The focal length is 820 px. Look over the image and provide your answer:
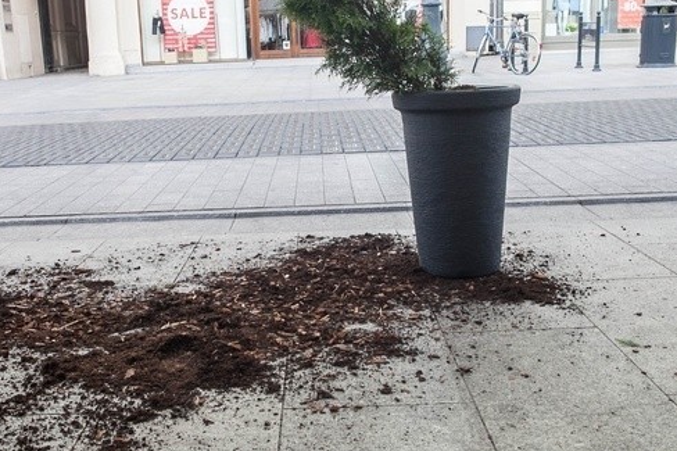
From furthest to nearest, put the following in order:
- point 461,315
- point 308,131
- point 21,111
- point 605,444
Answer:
point 21,111 > point 308,131 > point 461,315 > point 605,444

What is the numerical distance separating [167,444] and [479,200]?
2.27 metres

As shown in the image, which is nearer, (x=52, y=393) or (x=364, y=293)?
(x=52, y=393)

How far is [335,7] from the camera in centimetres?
416

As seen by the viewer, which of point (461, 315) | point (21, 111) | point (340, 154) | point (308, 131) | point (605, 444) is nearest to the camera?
point (605, 444)

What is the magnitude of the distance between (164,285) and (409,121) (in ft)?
5.51

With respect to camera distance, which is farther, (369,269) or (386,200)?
(386,200)

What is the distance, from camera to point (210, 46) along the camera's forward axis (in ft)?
74.4

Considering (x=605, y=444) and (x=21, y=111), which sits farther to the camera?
(x=21, y=111)

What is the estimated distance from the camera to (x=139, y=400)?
3.20m

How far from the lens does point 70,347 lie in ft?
12.3

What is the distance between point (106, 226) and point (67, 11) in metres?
22.2

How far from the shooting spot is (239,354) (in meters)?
3.59

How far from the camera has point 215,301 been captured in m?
4.28

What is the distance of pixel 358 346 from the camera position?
369 cm

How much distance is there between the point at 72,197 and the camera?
23.6 ft

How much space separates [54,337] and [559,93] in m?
11.8

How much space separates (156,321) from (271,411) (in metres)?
1.13

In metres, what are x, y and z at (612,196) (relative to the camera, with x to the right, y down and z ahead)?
(2.15, -0.23, 6.56)

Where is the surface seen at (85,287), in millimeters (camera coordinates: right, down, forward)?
(-1460, 360, 4679)

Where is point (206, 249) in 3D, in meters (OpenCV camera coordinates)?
(-0.89, 0.16, 5.47)

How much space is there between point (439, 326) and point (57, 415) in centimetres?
178

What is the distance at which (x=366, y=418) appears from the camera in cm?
305
